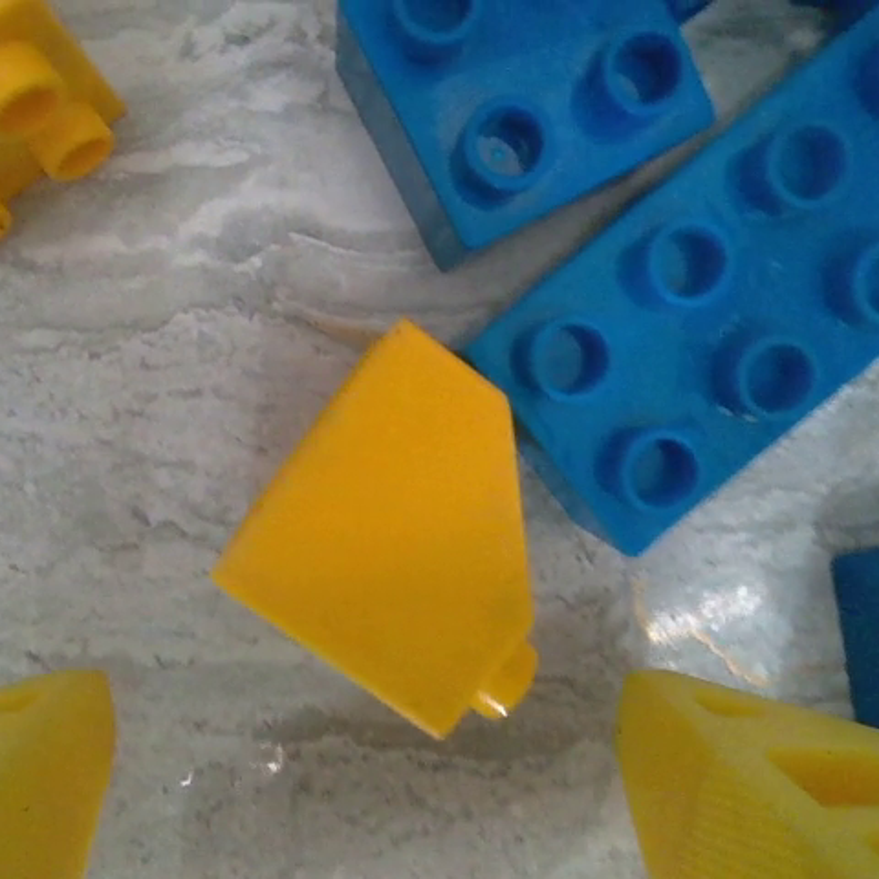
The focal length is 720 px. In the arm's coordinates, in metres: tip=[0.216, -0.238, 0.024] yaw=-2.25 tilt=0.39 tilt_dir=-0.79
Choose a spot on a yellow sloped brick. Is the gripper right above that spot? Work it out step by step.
Yellow sloped brick: pixel (381, 522)
Where the gripper would land: (360, 680)
Error right in the picture ~ 0.001 m
Error up in the picture ~ 0.028 m
Picture right, in the arm's axes = (cos(yaw), sin(yaw)) = (cos(-2.25), sin(-2.25)) = (-0.628, -0.778)
Picture up, in the arm's axes = (-sin(yaw), cos(yaw)) = (0.778, -0.628)
Move = error right * picture right + error up * picture up = 0.001 * (-0.628, -0.778) + 0.028 * (0.778, -0.628) = (0.021, -0.018) m
New position = tip + move = (0.216, -0.238) + (0.021, -0.018) = (0.237, -0.256) m
Distance to move = sqrt(0.021**2 + (-0.018)**2) = 0.028 m
Lined up (within 0.02 m)? 0.028 >= 0.02, so no
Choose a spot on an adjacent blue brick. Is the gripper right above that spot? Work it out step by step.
Adjacent blue brick: pixel (729, 348)
Where the gripper would land: (360, 680)
Error right in the picture ~ 0.040 m
Error up in the picture ~ 0.045 m
Picture right, in the arm's axes = (cos(yaw), sin(yaw)) = (cos(-2.25), sin(-2.25)) = (-0.628, -0.778)
Picture up, in the arm's axes = (-sin(yaw), cos(yaw)) = (0.778, -0.628)
Move = error right * picture right + error up * picture up = 0.040 * (-0.628, -0.778) + 0.045 * (0.778, -0.628) = (0.010, -0.059) m
New position = tip + move = (0.216, -0.238) + (0.010, -0.059) = (0.226, -0.297) m
Distance to move = sqrt(0.010**2 + (-0.059)**2) = 0.060 m
Lined up (within 0.02 m)? 0.060 >= 0.02, so no
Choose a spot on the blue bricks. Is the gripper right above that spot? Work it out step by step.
Blue bricks: pixel (748, 312)
Where the gripper would land: (360, 680)
Error right in the picture ~ 0.042 m
Error up in the picture ~ 0.050 m
Picture right, in the arm's axes = (cos(yaw), sin(yaw)) = (cos(-2.25), sin(-2.25)) = (-0.628, -0.778)
Picture up, in the arm's axes = (-sin(yaw), cos(yaw)) = (0.778, -0.628)
Move = error right * picture right + error up * picture up = 0.042 * (-0.628, -0.778) + 0.050 * (0.778, -0.628) = (0.013, -0.064) m
New position = tip + move = (0.216, -0.238) + (0.013, -0.064) = (0.229, -0.302) m
Distance to move = sqrt(0.013**2 + (-0.064)**2) = 0.065 m
Lined up (within 0.02 m)? 0.065 >= 0.02, so no
